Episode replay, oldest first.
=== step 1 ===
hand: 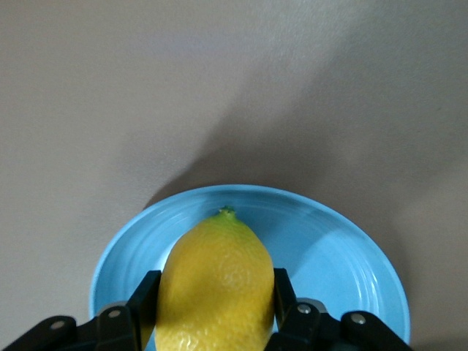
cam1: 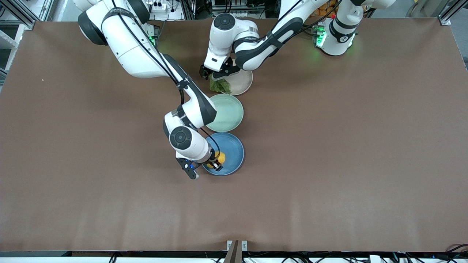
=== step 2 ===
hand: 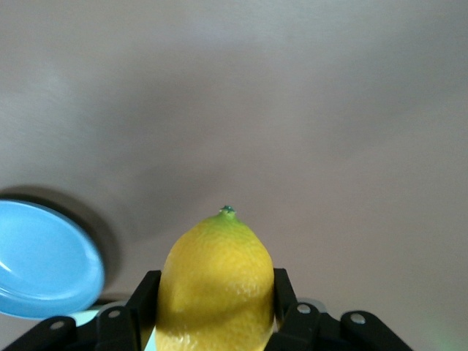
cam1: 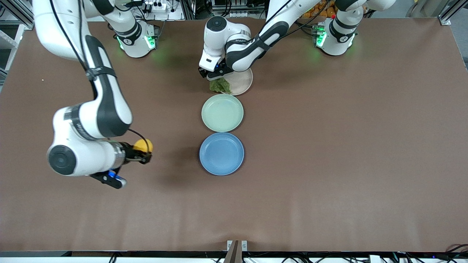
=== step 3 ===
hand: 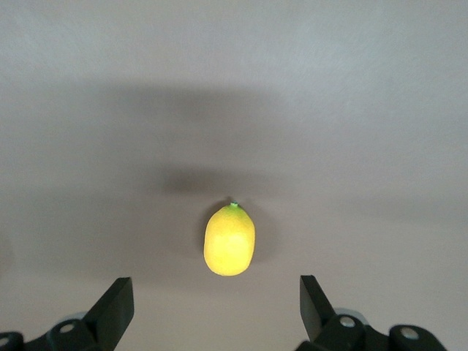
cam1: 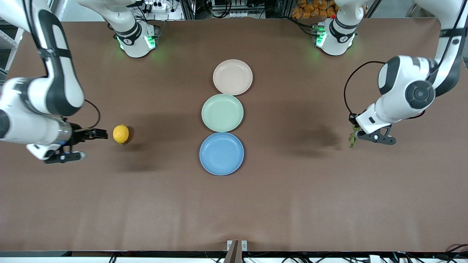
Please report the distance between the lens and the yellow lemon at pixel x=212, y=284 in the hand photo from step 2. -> 13.1cm
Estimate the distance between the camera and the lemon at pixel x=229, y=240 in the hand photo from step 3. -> 31.3cm
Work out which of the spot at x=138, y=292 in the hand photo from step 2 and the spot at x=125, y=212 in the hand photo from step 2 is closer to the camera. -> the spot at x=138, y=292 in the hand photo from step 2
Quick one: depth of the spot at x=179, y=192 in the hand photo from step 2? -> 35.4cm
